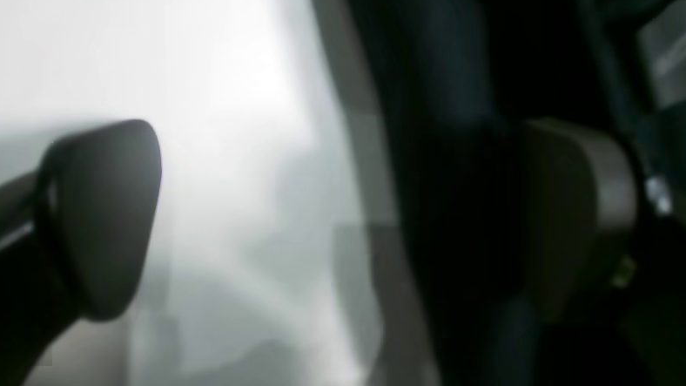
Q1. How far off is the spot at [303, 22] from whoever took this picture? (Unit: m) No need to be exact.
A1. 0.13

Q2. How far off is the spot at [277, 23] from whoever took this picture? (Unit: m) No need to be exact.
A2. 0.12

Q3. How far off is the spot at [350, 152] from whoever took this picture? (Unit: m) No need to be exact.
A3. 0.13

